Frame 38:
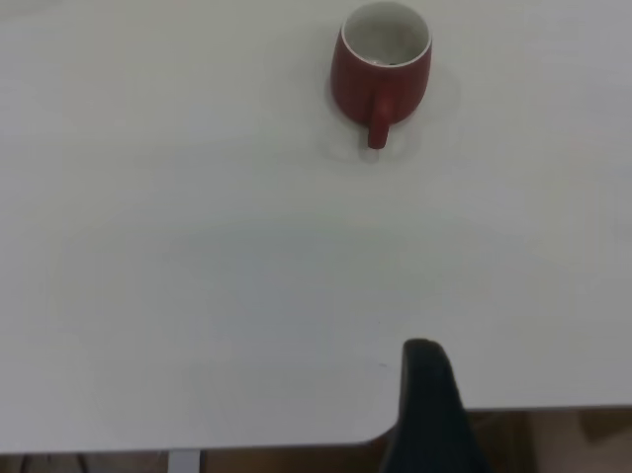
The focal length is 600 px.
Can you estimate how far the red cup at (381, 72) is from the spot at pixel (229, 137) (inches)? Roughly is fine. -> roughly 6 inches
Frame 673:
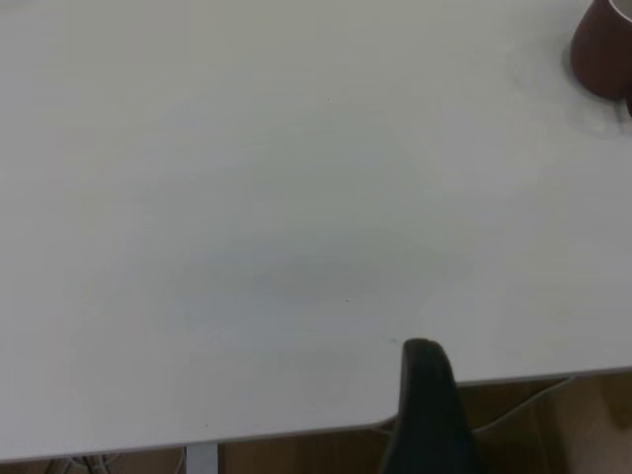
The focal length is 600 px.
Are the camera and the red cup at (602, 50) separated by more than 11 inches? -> yes
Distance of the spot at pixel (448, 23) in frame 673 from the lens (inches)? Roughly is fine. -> roughly 24 inches
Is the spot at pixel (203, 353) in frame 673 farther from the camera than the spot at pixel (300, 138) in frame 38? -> no
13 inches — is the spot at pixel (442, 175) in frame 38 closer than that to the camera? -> no
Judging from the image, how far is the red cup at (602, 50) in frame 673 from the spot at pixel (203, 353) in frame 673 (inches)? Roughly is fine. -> roughly 17 inches
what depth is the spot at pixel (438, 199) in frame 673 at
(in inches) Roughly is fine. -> roughly 21 inches
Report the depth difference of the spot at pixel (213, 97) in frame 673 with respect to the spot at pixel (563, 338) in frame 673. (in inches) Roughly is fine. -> roughly 4 inches
